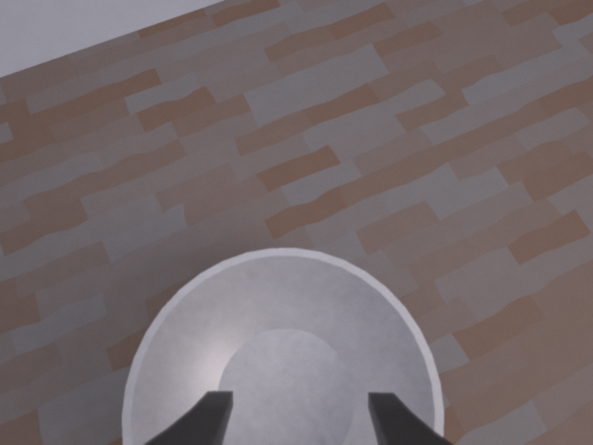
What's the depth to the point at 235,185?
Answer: About 21.6 centimetres
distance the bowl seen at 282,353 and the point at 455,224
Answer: About 10.2 centimetres
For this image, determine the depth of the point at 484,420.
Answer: About 17.7 centimetres
